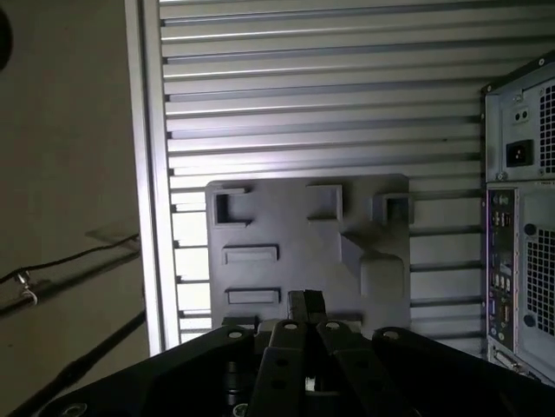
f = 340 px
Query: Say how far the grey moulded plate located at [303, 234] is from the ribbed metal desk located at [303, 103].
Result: 139 millimetres
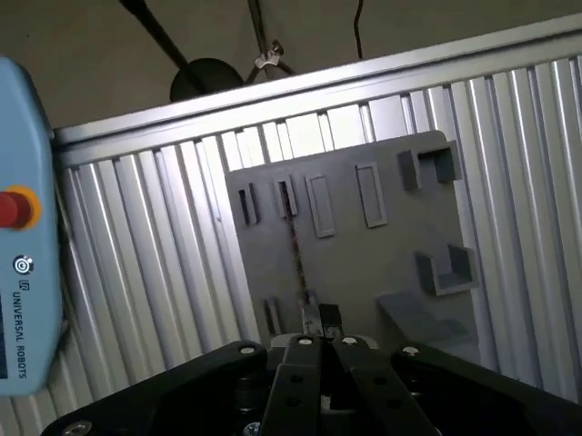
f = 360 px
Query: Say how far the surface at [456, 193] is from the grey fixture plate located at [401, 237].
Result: 69 millimetres
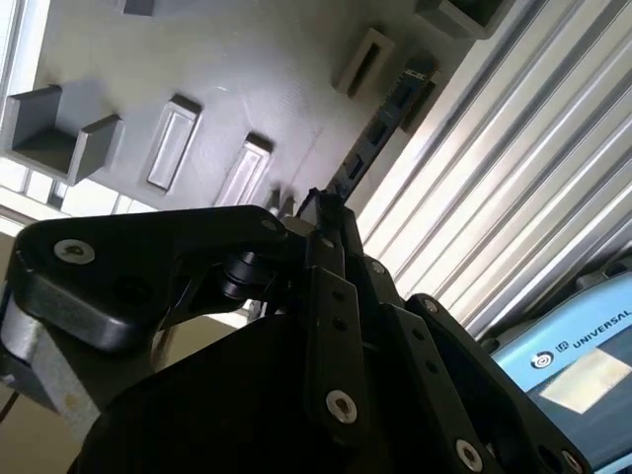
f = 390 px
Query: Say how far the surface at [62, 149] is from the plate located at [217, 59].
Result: 102 millimetres
